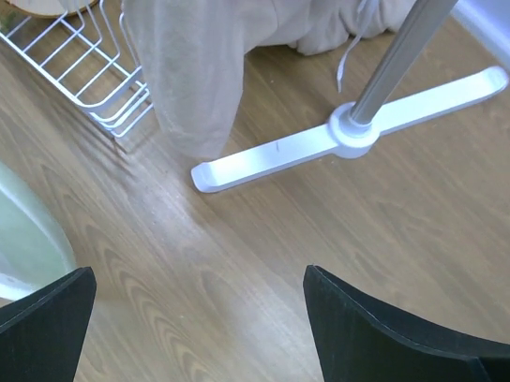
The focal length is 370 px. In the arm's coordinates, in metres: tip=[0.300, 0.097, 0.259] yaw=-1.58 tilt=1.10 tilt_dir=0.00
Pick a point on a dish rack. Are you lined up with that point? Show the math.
Dish rack: pixel (77, 51)
Spot straight below the gripper: (209, 297)
Gap right in the image ~ -0.159 m
Gap up in the image ~ 0.296 m
Image right, in the arm's axes = (cos(yaw), sin(yaw)) = (cos(-1.58), sin(-1.58)) = (-0.009, -1.000)
Image up, in the arm's axes = (-sin(yaw), cos(yaw)) = (1.000, -0.009)
Move = gap right * image right + gap up * image up = -0.159 * (-0.009, -1.000) + 0.296 * (1.000, -0.009) = (0.297, 0.156) m
New position = tip + move = (0.300, 0.097) + (0.297, 0.156) = (0.597, 0.253) m
Length of the move = sqrt(0.297**2 + 0.156**2) = 0.335 m
Lined up (within 0.02 m)? 0.335 >= 0.02, so no
